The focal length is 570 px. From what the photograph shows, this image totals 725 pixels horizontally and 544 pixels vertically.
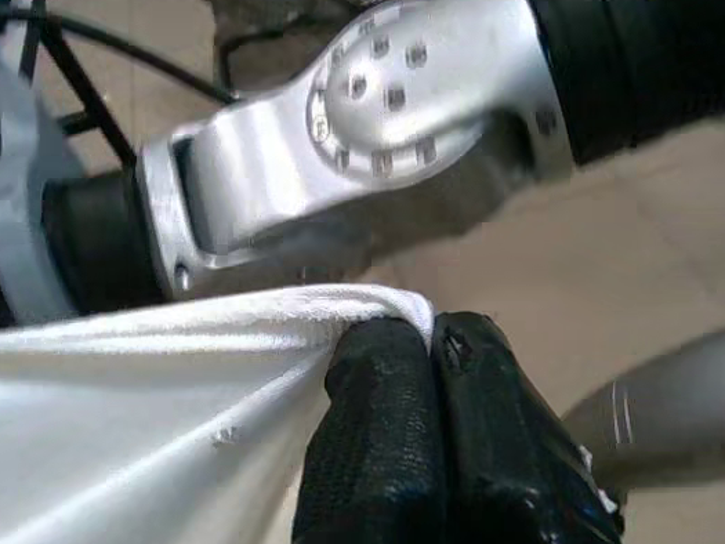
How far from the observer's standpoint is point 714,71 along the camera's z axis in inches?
5.89

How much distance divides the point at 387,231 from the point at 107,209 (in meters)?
0.083

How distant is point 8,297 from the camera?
0.499ft

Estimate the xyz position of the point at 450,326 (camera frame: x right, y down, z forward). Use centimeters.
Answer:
(1.4, 0.8, 8.6)

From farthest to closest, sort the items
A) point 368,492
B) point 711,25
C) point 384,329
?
point 711,25, point 384,329, point 368,492

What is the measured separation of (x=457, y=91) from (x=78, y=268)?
12.0 centimetres

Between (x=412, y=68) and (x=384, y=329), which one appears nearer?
(x=384, y=329)

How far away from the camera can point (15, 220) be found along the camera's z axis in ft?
0.501

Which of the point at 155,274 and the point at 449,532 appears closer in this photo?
the point at 449,532

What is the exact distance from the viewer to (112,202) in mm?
166

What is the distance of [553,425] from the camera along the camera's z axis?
0.065 metres

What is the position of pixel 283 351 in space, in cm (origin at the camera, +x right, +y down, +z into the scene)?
(-1.4, 1.4, 9.8)

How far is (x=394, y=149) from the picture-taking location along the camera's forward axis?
0.500 ft

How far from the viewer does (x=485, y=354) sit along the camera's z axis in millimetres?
77

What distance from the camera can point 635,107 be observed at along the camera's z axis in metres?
0.154

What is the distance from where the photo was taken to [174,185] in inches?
6.61

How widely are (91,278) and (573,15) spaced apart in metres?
0.154

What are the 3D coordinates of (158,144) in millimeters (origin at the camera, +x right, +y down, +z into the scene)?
(-62, -39, 171)

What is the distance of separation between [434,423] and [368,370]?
0.011m

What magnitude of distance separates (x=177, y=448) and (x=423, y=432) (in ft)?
0.208

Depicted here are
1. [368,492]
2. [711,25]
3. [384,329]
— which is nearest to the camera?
[368,492]

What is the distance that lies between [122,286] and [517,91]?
0.416 feet
